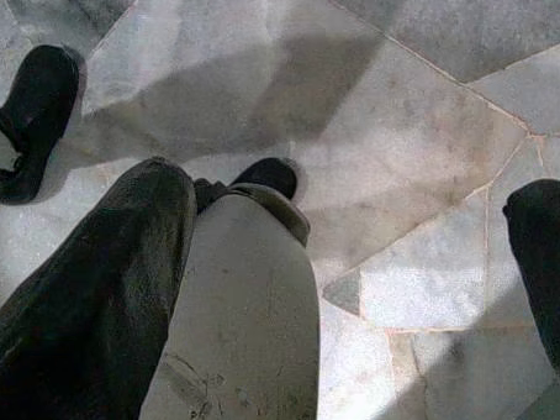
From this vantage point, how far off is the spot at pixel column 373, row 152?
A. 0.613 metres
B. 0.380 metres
A.
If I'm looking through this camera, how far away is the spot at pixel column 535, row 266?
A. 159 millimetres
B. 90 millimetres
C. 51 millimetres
B.
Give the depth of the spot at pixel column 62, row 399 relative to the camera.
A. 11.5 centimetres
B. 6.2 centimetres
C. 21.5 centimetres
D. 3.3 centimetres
B.
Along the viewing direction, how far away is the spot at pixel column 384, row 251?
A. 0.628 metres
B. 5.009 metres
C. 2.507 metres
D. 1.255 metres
A.
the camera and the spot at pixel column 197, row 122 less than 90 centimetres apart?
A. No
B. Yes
B.
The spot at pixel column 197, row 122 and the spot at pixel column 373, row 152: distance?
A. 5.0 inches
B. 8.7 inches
B.
